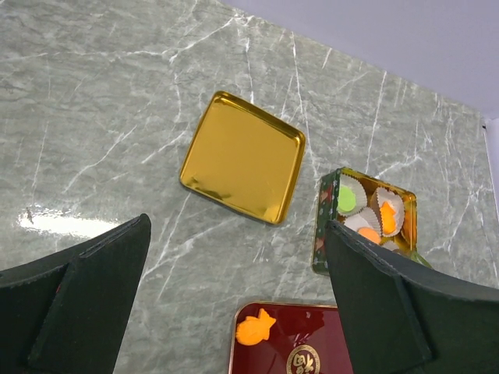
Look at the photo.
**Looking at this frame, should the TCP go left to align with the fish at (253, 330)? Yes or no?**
No

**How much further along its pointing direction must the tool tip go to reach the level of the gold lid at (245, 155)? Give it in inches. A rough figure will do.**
About 11 inches along the axis.

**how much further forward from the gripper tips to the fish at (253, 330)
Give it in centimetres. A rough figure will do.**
Roughly 3 centimetres.

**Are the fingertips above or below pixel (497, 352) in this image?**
The fingertips appear above pixel (497, 352) in the image.

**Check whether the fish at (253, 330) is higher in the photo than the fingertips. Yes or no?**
No.

